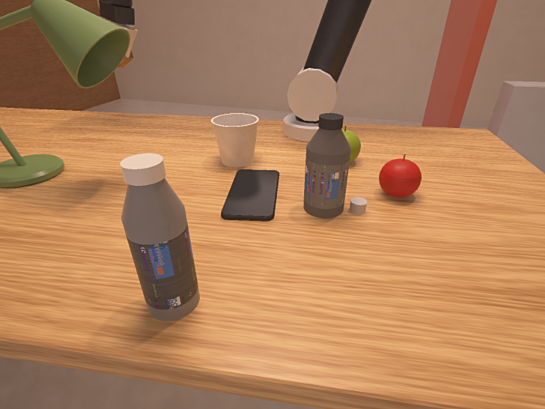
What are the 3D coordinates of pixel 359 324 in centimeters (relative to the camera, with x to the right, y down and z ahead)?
(7.8, 10.8, 28.9)

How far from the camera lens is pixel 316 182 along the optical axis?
1.374 feet

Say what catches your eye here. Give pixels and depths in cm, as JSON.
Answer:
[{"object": "cap", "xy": [358, 205], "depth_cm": 44.1}, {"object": "phone", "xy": [251, 195], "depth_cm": 48.0}, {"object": "bottle", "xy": [326, 168], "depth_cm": 40.4}]

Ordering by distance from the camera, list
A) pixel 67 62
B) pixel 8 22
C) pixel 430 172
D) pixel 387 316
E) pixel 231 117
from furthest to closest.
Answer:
1. pixel 231 117
2. pixel 430 172
3. pixel 8 22
4. pixel 67 62
5. pixel 387 316

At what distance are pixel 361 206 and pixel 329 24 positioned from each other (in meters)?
0.378

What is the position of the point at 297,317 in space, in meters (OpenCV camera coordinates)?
(0.023, 0.104, 0.296)

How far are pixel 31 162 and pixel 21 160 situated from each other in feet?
0.052

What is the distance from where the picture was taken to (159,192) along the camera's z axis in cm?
24.4

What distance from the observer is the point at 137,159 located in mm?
245

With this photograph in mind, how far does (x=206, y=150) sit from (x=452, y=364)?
1.786 ft

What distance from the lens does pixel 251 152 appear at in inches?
23.16

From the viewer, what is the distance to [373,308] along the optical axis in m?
0.304

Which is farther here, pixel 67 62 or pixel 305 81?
pixel 305 81

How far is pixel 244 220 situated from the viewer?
0.437 m

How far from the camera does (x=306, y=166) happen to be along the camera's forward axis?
426 millimetres

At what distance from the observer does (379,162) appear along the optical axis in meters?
0.604

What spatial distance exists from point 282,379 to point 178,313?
4.31 inches

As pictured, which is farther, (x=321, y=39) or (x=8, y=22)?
(x=321, y=39)
